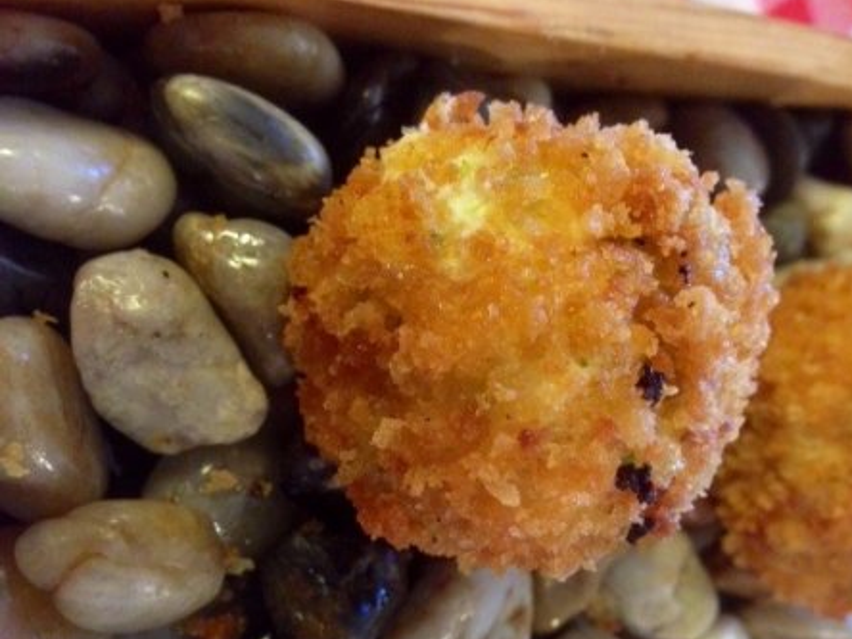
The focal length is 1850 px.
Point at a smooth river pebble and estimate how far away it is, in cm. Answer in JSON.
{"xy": [123, 563], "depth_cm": 20.5}
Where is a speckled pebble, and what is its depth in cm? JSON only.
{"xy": [160, 355], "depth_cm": 21.0}
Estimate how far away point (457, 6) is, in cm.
23.1
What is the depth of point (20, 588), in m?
0.206
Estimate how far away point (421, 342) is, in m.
0.205
